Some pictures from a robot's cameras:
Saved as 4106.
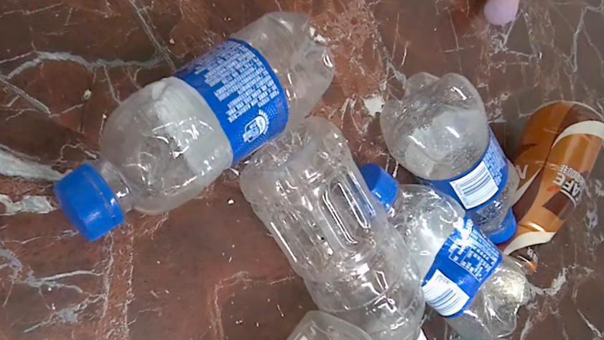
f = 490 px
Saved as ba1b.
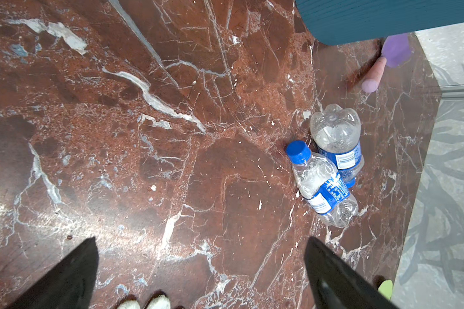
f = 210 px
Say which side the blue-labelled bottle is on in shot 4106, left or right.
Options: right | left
left
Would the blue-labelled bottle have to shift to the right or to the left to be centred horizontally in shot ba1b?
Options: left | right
left
